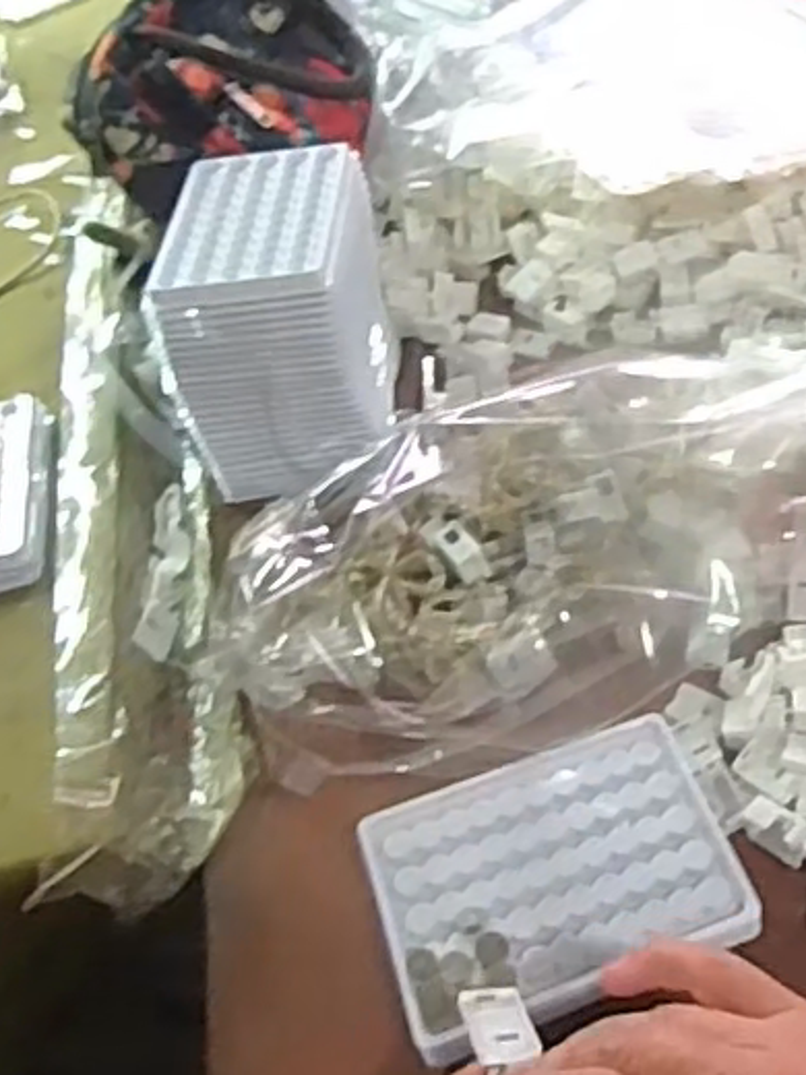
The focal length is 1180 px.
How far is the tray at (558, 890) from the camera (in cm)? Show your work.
Edges: (388, 949), (715, 814)
Actual size ≈ 13.4 cm
Size in pixels = √((715 - 388)² + (949 - 814)²) = 354 px
Distance = focal length × actual size / size in pixels = 1180 × 13.4 / 354 = 44.7 cm
